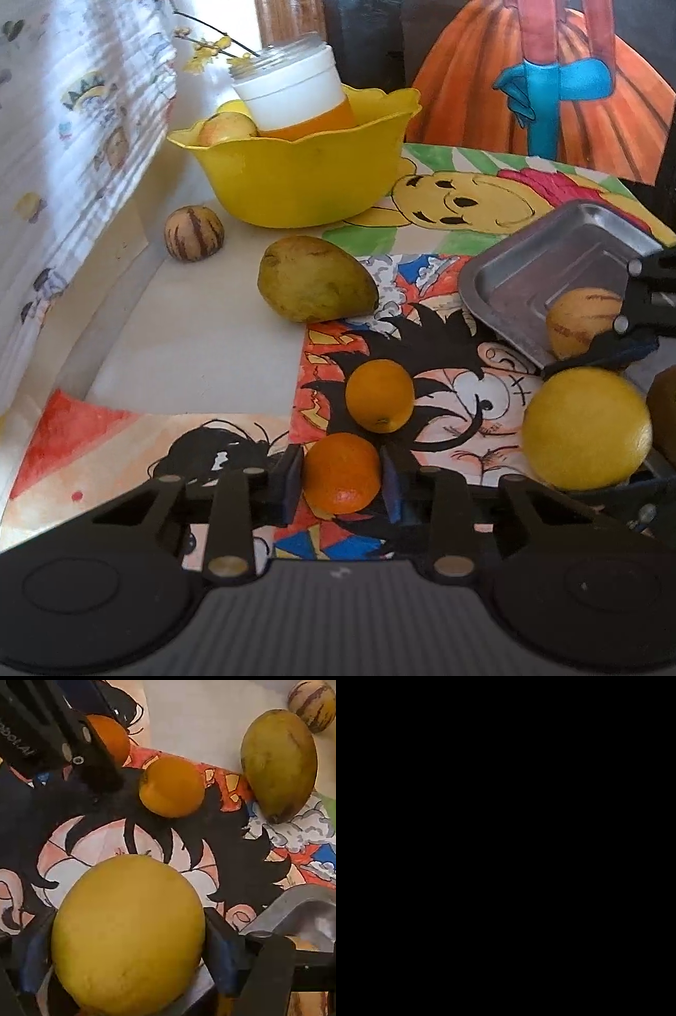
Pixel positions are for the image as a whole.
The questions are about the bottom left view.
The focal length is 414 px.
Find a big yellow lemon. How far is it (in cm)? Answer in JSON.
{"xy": [127, 937], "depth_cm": 10.7}
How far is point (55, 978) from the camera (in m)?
0.153
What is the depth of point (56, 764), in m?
0.146
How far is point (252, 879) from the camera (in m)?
0.220
